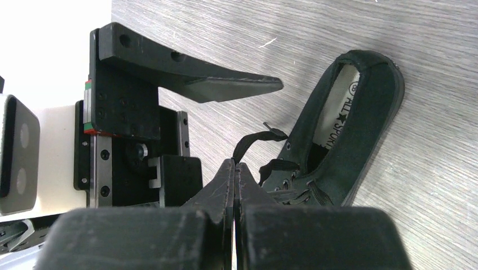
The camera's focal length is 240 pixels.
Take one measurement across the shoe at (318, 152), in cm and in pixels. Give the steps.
True size ≈ 15.4 cm
Edges: (272, 192), (403, 81)
Size in the image = √((403 - 272)² + (192 - 81)²) = 172 px
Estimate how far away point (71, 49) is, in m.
0.573
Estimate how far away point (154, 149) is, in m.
0.176
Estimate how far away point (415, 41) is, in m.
0.189
